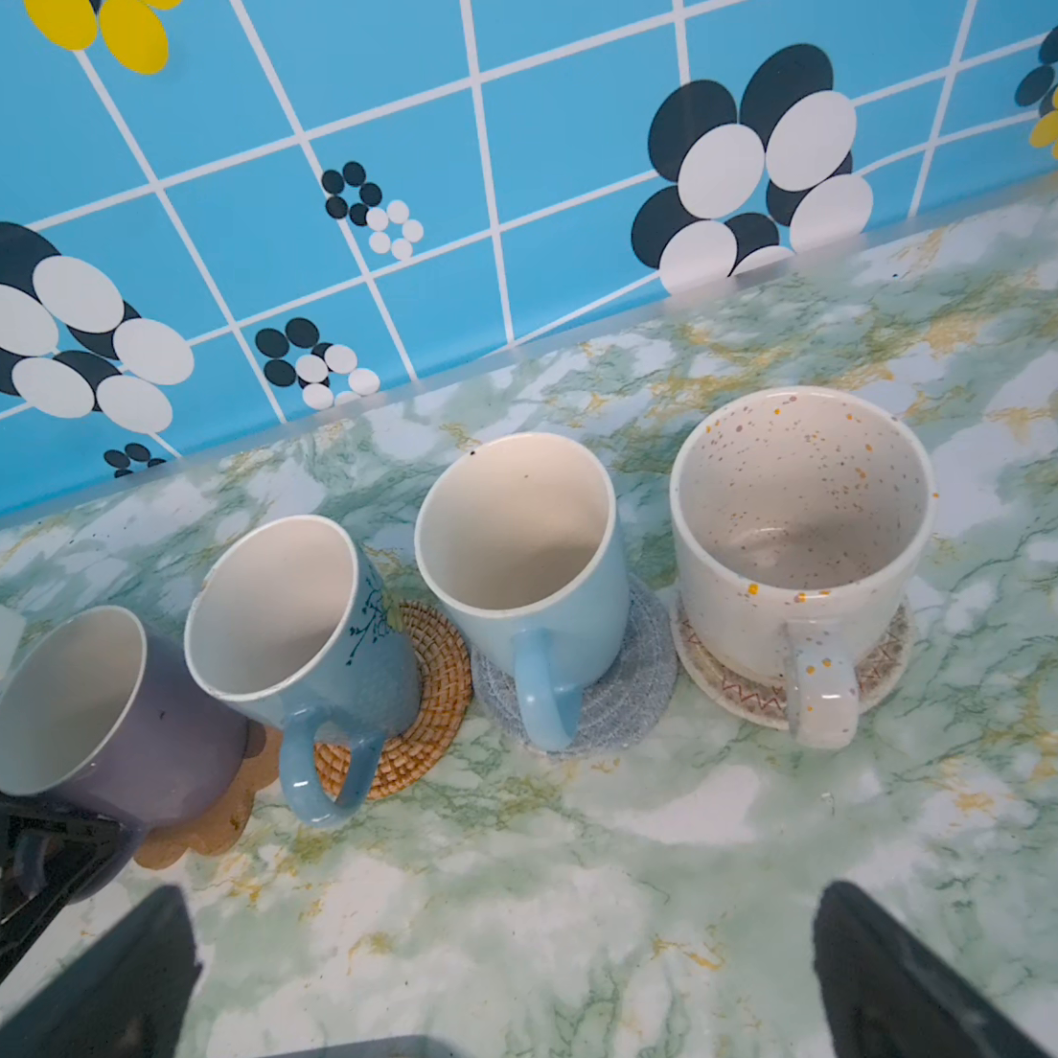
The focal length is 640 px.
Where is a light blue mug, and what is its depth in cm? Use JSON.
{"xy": [325, 669], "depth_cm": 25.3}
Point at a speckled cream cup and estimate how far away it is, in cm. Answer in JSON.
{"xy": [804, 477], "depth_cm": 28.9}
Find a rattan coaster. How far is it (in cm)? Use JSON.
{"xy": [414, 752], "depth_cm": 33.0}
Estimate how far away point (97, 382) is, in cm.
50.8
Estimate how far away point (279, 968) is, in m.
0.300
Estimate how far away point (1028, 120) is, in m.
0.411
